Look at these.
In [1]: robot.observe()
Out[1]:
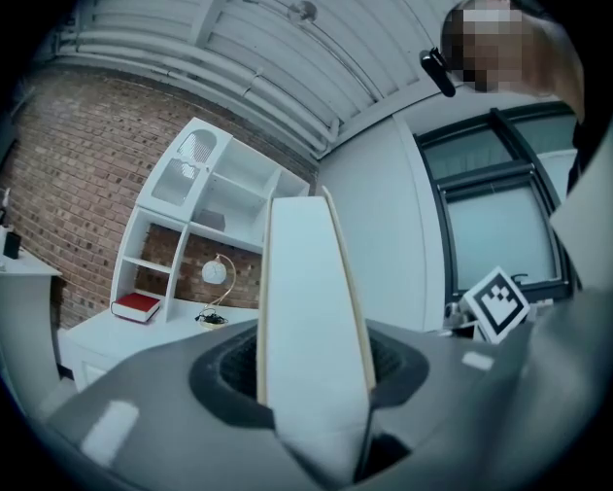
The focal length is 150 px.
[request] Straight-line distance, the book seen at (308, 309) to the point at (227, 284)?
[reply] 43.1 inches
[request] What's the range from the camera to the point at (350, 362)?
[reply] 2.5 inches
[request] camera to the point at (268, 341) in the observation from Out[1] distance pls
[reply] 2.8 inches
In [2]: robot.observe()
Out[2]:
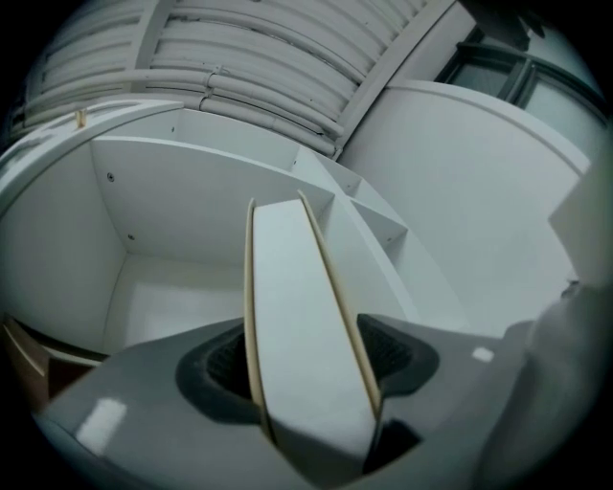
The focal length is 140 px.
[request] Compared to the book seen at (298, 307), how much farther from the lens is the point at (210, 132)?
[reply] 9.8 inches
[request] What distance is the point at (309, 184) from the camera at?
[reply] 8.5 inches
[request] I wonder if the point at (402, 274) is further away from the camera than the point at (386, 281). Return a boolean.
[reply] true
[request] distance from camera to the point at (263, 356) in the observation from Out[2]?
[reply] 2.0 inches
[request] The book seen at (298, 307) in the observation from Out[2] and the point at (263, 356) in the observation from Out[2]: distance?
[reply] 1.1 inches
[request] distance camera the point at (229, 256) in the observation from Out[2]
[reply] 11.3 inches
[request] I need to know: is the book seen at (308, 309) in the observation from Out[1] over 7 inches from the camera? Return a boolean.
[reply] false
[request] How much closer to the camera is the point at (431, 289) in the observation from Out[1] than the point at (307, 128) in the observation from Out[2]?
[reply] 22.1 inches
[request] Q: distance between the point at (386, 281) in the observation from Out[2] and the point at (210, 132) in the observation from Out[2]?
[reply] 21.7 inches
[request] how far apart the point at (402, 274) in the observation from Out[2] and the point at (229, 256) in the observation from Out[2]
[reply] 17.9 inches
